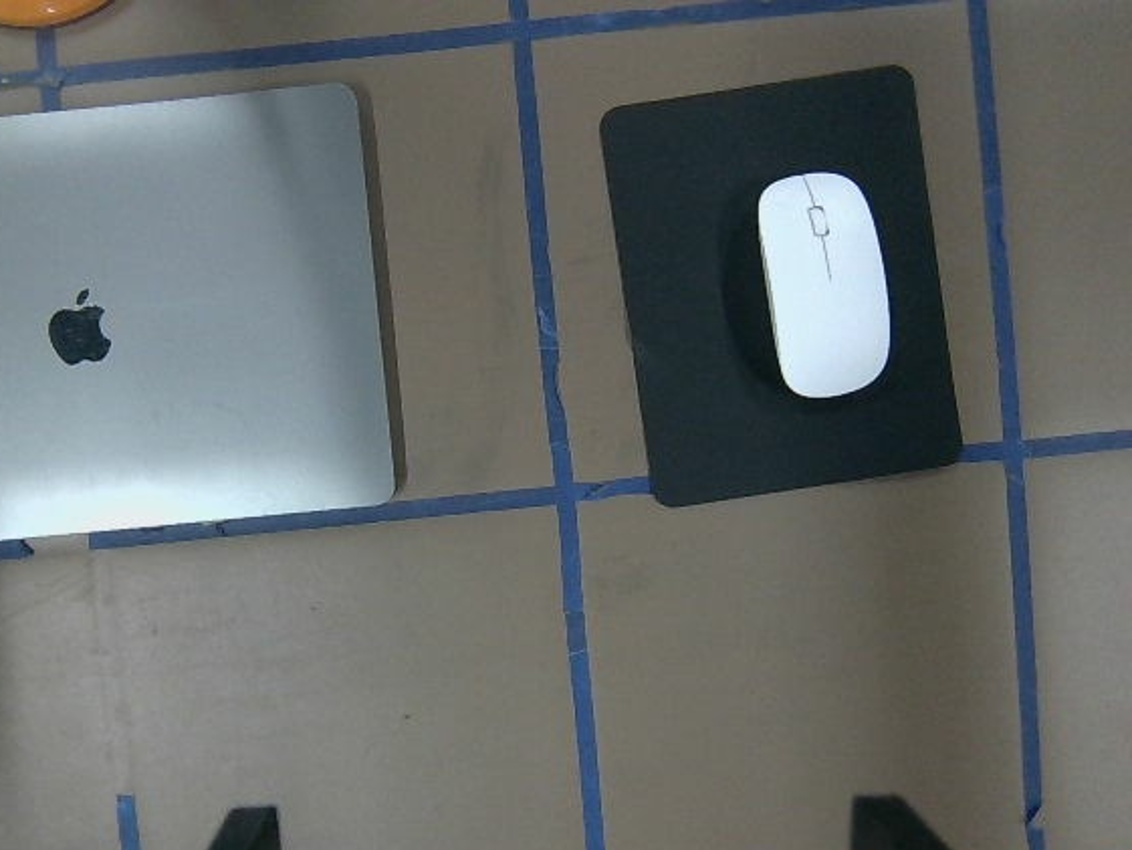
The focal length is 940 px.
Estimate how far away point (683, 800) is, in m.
0.496
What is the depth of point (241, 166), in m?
0.466
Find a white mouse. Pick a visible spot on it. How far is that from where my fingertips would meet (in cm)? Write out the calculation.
Where the fingertips would meet: at (560, 825), depth ≈ 16.0 cm
White mouse: at (820, 247), depth ≈ 45.5 cm
Forward = object depth - fingertip depth = 45.5 - 16.0 = 29.5 cm
Right of the fingertips ≈ 14.9 cm
Down from the fingertips ≈ -17.5 cm
Total distance = √(forward² + right² + down²) = √(29.5² + 14.9² + (-17.5)²) = 37.4 cm
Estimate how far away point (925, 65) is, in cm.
47.3
